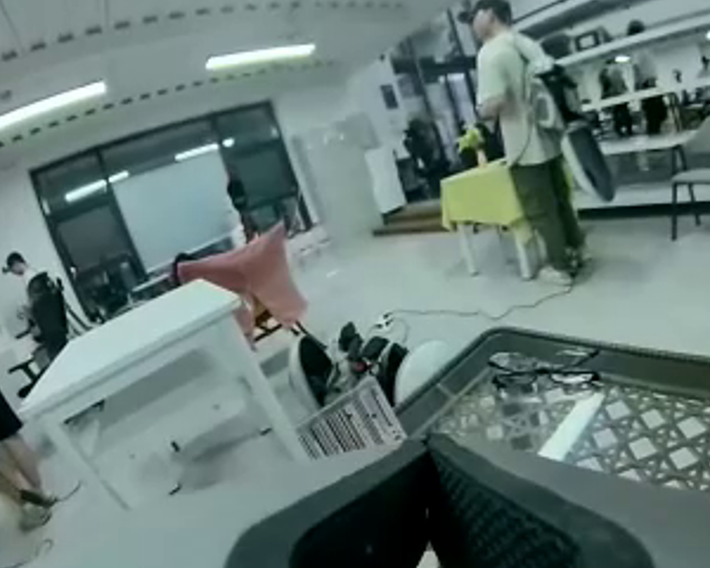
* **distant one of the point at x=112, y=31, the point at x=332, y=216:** The point at x=332, y=216.
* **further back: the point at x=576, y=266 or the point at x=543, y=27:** The point at x=543, y=27.
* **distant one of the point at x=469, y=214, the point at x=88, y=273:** The point at x=88, y=273.
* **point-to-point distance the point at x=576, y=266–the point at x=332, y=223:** 3.79 m.
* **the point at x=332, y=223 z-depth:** 5.25 m.
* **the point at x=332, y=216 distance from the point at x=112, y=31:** 3.52 m.
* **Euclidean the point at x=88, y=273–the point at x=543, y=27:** 5.70 m.
